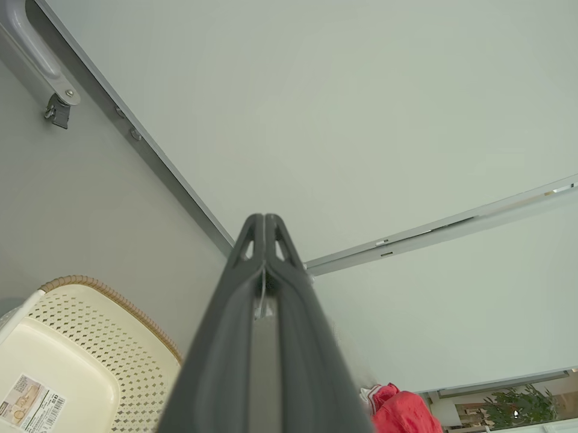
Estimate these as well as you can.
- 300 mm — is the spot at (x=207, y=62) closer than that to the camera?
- no
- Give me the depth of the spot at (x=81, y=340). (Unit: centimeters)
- 44.0 cm
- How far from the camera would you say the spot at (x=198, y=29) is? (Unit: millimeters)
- 557 mm
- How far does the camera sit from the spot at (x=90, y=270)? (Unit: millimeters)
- 522 mm
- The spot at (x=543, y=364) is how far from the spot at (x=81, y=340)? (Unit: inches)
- 65.4 in
